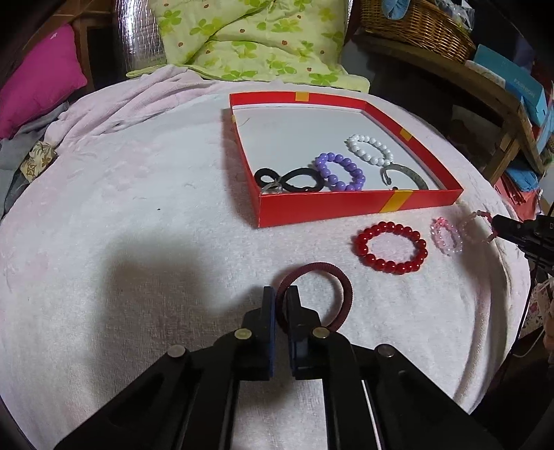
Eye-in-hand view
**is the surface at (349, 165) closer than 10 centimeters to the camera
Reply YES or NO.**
NO

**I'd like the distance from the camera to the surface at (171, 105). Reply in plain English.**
36.0 centimeters from the camera.

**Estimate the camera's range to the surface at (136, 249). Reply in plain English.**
14.1 centimeters or so.

